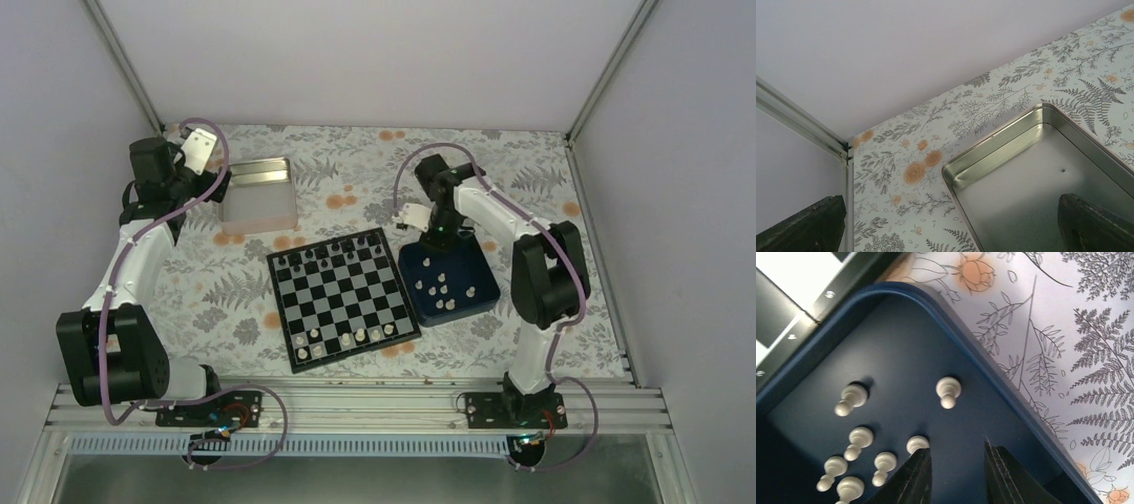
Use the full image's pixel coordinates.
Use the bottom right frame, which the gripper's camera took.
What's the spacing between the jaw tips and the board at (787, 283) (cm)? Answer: around 12.1 cm
